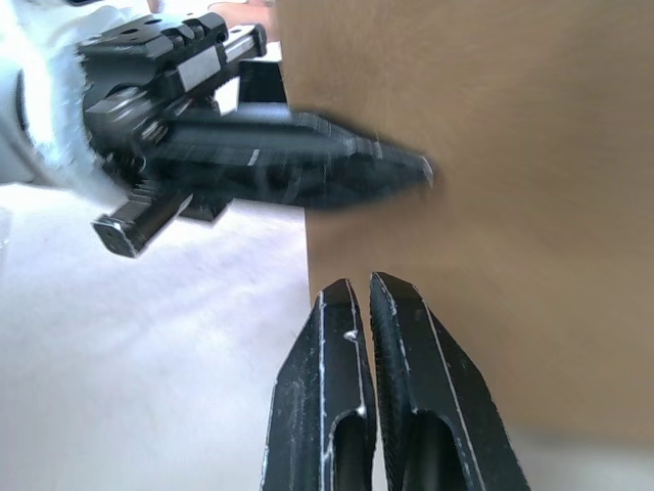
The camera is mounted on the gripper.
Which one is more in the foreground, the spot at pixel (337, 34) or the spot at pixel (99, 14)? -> Checking the spot at pixel (337, 34) against the spot at pixel (99, 14), the one with less depth is the spot at pixel (337, 34).
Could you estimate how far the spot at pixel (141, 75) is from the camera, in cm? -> The scene depth at the spot at pixel (141, 75) is 11.4 cm.
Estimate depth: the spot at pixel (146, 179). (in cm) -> From the lens, the spot at pixel (146, 179) is about 12.6 cm away.
